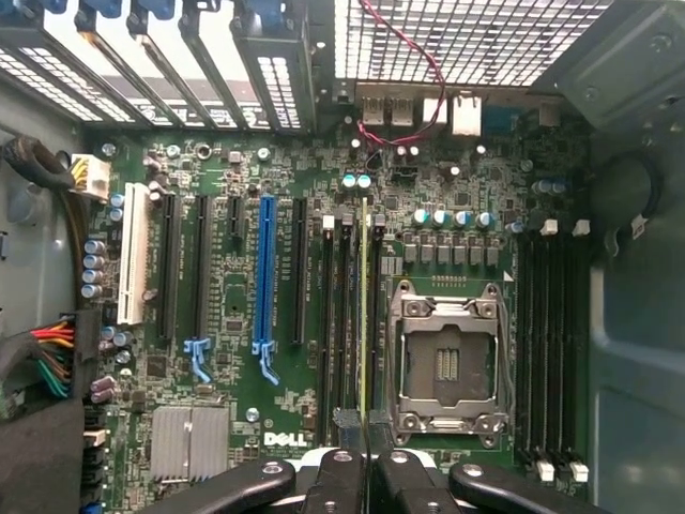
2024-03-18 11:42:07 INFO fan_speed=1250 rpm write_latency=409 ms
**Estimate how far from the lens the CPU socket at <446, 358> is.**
approx. 265 millimetres

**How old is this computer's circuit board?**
I can't tell the board's age from a photo.

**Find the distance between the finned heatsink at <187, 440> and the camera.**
approx. 255 millimetres

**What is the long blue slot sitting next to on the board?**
The long blue slot is between black slots on the green board.

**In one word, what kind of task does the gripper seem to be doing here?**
Assembly

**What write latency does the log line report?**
409 ms

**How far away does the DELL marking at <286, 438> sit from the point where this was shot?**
approx. 263 millimetres

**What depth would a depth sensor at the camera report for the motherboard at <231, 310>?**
approx. 267 millimetres

